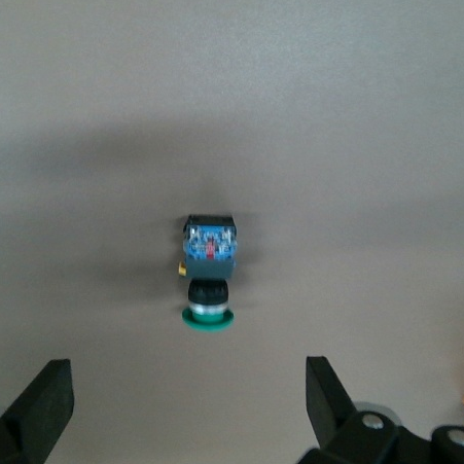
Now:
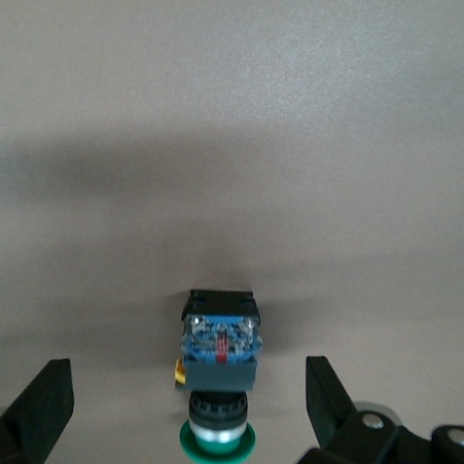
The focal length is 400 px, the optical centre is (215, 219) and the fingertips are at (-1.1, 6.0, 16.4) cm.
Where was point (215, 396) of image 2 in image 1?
[206, 282]
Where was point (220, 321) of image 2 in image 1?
[209, 230]
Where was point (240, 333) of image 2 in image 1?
[222, 238]
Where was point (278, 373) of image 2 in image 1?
[250, 275]
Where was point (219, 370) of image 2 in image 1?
[209, 265]
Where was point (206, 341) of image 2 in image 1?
[199, 244]
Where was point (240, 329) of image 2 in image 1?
[222, 235]
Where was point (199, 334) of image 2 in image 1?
[195, 240]
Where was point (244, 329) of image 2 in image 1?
[225, 236]
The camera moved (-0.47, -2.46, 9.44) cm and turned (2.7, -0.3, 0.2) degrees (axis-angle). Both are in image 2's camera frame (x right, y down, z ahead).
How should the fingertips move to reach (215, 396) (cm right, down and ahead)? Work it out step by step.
Same point in image 1: (206, 282)
Lens distortion: small
Without the rotation = (206, 282) rotated by (-2.7, 0.3, -0.2) degrees = (208, 301)
Shift in y = 301 - 396 = -95 px
Pixels from centre = 301 - 219 = 82 px
Depth = (focal length × move down - pixels from centre × move ahead) / shift = (400 × (-2.46) - 82 × 9.44) / (-95) = (-984 - 774.08) / (-95) = -1758.08 / (-95) = 18.5 cm
Right of the camera = (x - centre x) × depth / focal length = (215 - 215) × 18.5 / 400 = 0.0 cm
Down from the camera = (y - centre y) × depth / focal length = (396 - 219) × 18.5 / 400 = 8.2 cm
From the fingertips = (right, down, depth) - fingertips = (0.0, 8.2, 18.5) - (-1.1, 6.0, 16.4) = (1.1, 2.2, 2.1) cm
Is that point where the fingertips would close? no
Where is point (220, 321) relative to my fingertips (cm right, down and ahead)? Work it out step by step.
Same point in image 1: (209, 230)
Lens distortion: small
Without the rotation = (209, 230) rotated by (-2.7, 0.3, -0.2) degrees = (211, 249)
Shift in y = 249 - 321 = -72 px
Pixels from centre = 249 - 219 = 30 px
Depth = (focal length × move down - pixels from centre × move ahead) / shift = (400 × (-2.46) - 30 × 9.44) / (-72) = (-984 - 283.2) / (-72) = -1267.2 / (-72) = 17.6 cm
Right of the camera = (x - centre x) × depth / focal length = (220 - 215) × 17.6 / 400 = 0.2 cm
Down from the camera = (y - centre y) × depth / focal length = (321 - 219) × 17.6 / 400 = 4.5 cm
From the fingertips = (right, down, depth) - fingertips = (0.2, 4.5, 17.6) - (-1.1, 6.0, 16.4) = (1.3, -1.5, 1.2) cm
Is that point where the fingertips would close? maybe
